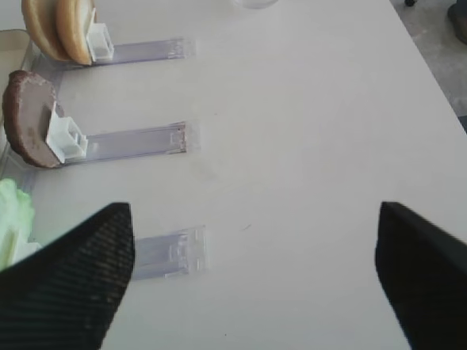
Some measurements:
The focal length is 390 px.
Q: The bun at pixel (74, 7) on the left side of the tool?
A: yes
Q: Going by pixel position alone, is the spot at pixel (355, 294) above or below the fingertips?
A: below
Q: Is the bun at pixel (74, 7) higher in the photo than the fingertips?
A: yes
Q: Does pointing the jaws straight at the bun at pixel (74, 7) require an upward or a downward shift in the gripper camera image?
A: up
